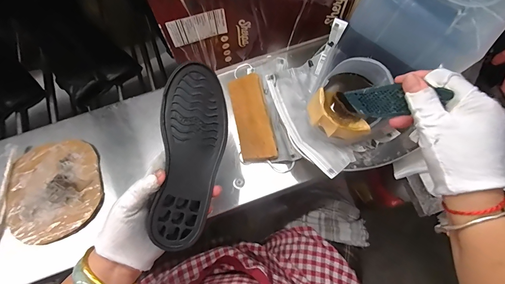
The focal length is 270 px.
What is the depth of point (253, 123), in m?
0.440
